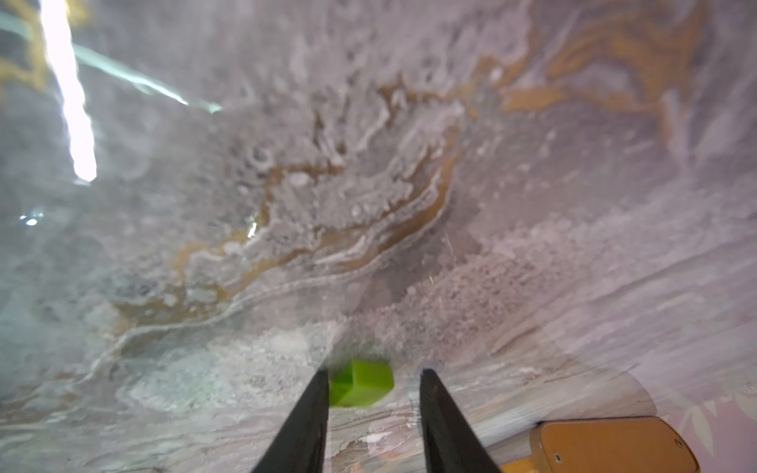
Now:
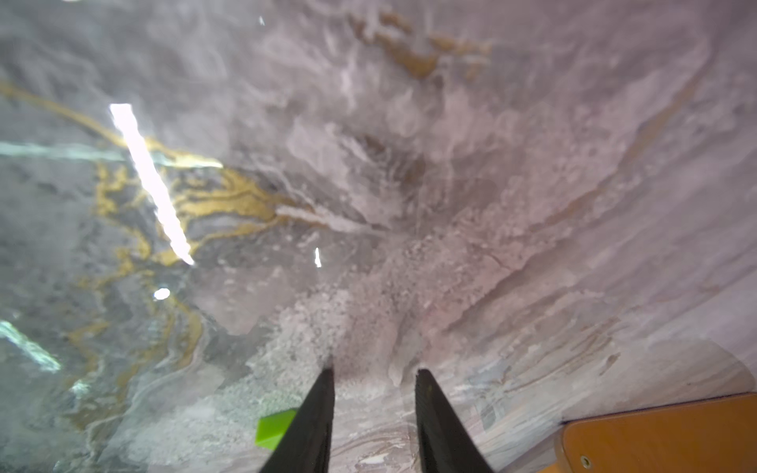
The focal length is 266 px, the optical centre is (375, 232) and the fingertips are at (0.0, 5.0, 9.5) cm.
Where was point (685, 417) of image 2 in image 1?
[617, 429]
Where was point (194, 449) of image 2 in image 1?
[221, 394]
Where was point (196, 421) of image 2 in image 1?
[269, 355]
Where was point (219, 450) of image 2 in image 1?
[248, 400]
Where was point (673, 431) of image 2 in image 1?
[611, 439]
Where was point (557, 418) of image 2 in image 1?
[534, 419]
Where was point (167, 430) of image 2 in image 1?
[223, 360]
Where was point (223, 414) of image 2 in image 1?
[307, 352]
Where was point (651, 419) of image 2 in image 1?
[598, 428]
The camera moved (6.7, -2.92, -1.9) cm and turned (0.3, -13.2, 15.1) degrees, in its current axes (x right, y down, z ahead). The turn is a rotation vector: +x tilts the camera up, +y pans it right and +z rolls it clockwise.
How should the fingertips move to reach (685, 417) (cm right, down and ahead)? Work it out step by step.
Match in image 1: (617, 429)
Lens distortion: small
Corrected for the turn = (617, 429) rotated by (-0.3, 13.2, -15.1) degrees = (830, 395)
Parallax in x = 830 - 685 = 145 px
Pixels from centre = 830 - 375 = 455 px
Depth = (focal length * move right - pixels from centre * move ahead) / parallax = (266 * 6.7 - 455 * (-1.9)) / 145 = (1782.2 - (-864.5)) / 145 = 2646.7 / 145 = 18.3 cm
Right of the camera ~ 21.5 cm
Down from the camera ~ 12.0 cm
Offset = (right, down, depth) - fingertips = (21.5, 12.0, 18.3) - (0.0, 5.0, 9.5) = (21.5, 7.0, 8.8) cm
If I closed now, would that point be between the fingertips? no
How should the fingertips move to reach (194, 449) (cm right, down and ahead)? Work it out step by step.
Match in image 1: (221, 394)
Lens distortion: small
Corrected for the turn = (221, 394) rotated by (-0.3, 13.2, -15.1) degrees = (336, 407)
Parallax in x = 336 - 194 = 142 px
Pixels from centre = 336 - 375 = -39 px
Depth = (focal length * move right - pixels from centre * move ahead) / parallax = (266 * 6.7 - (-39) * (-1.9)) / 142 = (1782.2 - 74.1) / 142 = 1708.1 / 142 = 12.0 cm
Right of the camera ~ -8.2 cm
Down from the camera ~ 9.2 cm
Offset = (right, down, depth) - fingertips = (-8.2, 9.2, 12.0) - (0.0, 5.0, 9.5) = (-8.2, 4.2, 2.5) cm
If I closed now, would that point be between the fingertips? no
